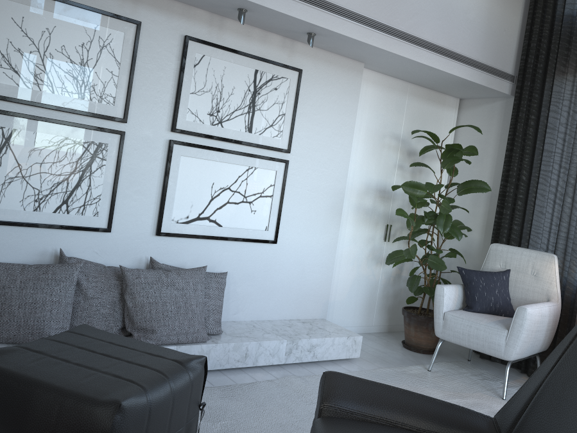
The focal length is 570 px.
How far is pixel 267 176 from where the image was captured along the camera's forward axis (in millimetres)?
3425

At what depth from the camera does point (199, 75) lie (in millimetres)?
3074

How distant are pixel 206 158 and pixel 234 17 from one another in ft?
2.62

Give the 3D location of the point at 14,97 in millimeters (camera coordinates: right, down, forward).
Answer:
(-1249, -544, 2564)

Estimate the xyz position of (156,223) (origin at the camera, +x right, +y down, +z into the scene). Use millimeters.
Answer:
(-713, 37, 3070)

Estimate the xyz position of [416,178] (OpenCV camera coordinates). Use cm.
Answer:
(98, -30, 436)

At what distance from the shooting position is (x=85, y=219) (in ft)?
9.29

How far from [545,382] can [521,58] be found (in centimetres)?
305

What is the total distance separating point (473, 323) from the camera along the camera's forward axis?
338 centimetres

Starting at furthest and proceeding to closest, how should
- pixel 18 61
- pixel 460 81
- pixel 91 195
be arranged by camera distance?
1. pixel 460 81
2. pixel 91 195
3. pixel 18 61

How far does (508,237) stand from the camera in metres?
3.98

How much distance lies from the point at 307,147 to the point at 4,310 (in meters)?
1.94

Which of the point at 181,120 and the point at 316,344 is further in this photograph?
the point at 316,344

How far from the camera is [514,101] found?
13.2 feet

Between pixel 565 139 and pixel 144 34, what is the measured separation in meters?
2.68

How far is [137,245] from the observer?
3.02 metres

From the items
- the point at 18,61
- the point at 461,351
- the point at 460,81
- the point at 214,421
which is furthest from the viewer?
the point at 461,351

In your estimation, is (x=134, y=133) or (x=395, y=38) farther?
(x=395, y=38)

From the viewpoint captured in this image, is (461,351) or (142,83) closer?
(142,83)

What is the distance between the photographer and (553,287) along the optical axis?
3.56 meters

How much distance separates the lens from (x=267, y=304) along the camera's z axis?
3575mm

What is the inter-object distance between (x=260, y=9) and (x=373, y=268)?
2.11 m

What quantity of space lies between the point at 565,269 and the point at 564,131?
891 mm
